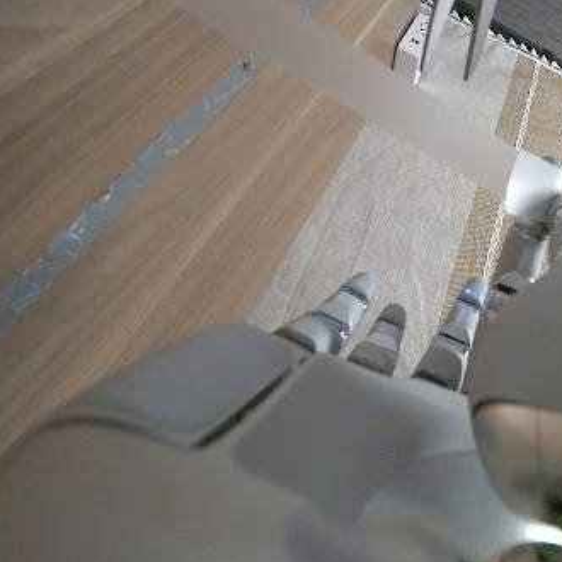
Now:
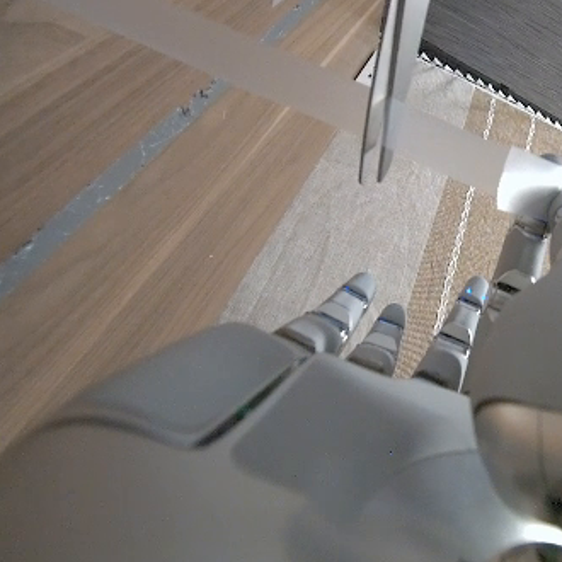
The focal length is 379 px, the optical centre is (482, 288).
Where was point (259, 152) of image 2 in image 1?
[310, 114]
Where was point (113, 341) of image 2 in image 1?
[179, 297]
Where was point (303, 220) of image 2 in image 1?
[348, 187]
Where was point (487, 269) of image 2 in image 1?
hidden
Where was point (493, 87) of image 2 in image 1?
[536, 53]
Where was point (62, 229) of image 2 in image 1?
[136, 179]
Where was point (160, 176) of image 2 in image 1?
[222, 132]
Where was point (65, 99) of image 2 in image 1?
[139, 43]
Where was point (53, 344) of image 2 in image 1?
[129, 296]
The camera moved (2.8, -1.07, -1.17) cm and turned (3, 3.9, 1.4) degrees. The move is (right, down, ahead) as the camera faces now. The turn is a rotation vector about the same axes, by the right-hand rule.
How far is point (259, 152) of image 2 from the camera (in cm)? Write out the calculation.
Same point in image 1: (310, 114)
Lens distortion: small, but non-square pixels can throw off triangulation
Depth by eye ≈ 45.0 cm
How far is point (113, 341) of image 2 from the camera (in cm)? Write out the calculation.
Same point in image 1: (179, 297)
Lens distortion: small
With the camera's turn undone = (179, 297) rotated by (-3, -3.9, -1.4) degrees = (134, 326)
Disparity in x = 134 − 113 = 21 px
Pixels from centre = 134 − 482 = -348 px
Depth = (focal length × move right − pixels from centre × move ahead) ÷ disparity = (379 × 2.8 − (-348) × (-1.17)) ÷ 21 = (1061.2 − 407.16) ÷ 21 = 654.04 ÷ 21 = 31.1 cm
